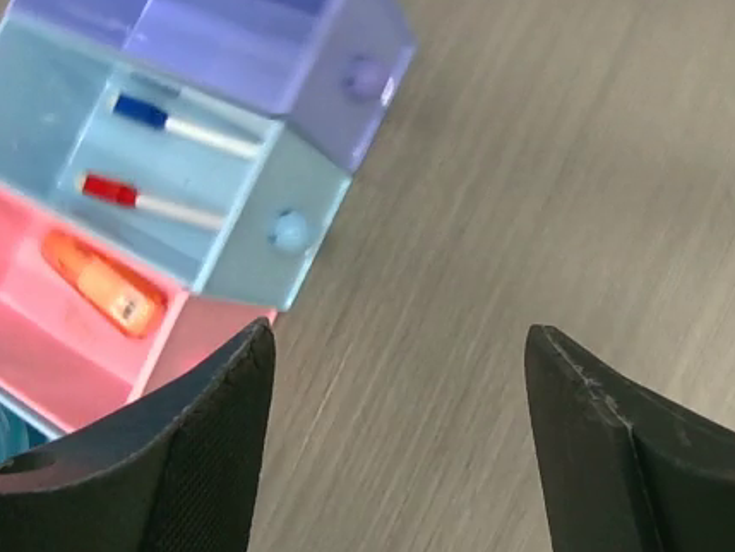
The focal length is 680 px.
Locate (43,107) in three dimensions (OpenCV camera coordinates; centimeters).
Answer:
(-16.9, -8.9, 36.2)

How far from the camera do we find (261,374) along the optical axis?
134 millimetres

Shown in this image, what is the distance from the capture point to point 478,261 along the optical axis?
303 mm

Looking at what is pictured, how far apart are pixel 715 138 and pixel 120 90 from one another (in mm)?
308

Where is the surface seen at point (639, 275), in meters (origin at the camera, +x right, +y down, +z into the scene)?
(0.116, 0.000, 0.277)

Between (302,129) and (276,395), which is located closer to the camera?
(302,129)

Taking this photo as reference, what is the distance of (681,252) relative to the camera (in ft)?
0.89

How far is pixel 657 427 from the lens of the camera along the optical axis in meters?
0.09

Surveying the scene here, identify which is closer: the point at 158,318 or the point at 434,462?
the point at 434,462

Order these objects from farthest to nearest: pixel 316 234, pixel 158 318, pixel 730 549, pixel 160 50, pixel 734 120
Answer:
pixel 160 50 > pixel 158 318 > pixel 316 234 > pixel 734 120 > pixel 730 549

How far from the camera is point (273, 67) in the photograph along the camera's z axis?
354mm

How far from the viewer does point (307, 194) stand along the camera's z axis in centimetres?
30.2

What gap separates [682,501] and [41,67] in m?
0.37

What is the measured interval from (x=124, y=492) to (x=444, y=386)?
0.787 ft

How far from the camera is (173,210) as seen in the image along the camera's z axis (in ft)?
1.15

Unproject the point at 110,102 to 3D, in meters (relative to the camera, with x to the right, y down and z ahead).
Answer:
(-0.140, -0.096, 0.377)

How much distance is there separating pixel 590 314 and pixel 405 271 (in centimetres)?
8.6

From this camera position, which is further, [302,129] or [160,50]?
[160,50]

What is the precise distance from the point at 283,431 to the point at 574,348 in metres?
0.22

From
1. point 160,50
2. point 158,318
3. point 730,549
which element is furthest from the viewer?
point 160,50

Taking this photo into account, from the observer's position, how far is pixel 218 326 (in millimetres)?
293

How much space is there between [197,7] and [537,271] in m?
0.24

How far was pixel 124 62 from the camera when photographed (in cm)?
30.2
